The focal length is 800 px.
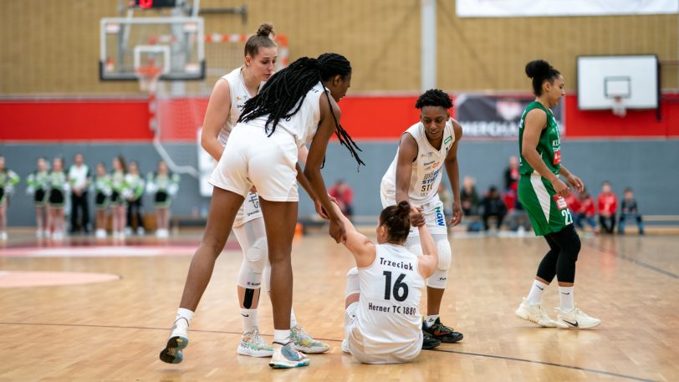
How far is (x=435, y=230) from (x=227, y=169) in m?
1.57

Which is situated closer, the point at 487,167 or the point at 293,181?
the point at 293,181

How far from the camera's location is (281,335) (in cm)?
438

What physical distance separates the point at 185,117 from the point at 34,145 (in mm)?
4127

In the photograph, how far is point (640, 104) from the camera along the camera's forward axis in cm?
1961

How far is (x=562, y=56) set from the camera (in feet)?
65.6

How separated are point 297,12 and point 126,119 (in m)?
5.17

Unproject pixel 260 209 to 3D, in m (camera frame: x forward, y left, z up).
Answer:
(4.92, 0.48, -0.11)

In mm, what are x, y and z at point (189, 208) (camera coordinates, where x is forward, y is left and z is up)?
(20500, 3836, -449)

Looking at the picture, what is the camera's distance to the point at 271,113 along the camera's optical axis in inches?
175

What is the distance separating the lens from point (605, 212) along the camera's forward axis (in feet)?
58.3

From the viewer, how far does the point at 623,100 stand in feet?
64.2

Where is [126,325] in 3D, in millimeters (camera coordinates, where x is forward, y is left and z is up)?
(5801, 1539, -974)

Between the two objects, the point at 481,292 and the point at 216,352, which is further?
the point at 481,292

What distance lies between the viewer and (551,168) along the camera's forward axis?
5.86 metres

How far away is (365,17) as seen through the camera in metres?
20.3

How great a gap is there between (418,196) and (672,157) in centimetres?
1628

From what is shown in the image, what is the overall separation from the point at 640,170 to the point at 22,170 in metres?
15.6

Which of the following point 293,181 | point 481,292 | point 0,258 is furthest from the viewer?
point 0,258

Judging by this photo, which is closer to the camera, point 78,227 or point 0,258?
point 0,258

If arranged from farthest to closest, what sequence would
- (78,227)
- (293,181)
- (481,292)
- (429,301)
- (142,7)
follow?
(78,227) > (142,7) > (481,292) > (429,301) > (293,181)

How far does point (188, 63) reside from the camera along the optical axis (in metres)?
16.9

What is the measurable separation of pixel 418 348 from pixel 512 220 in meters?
13.9
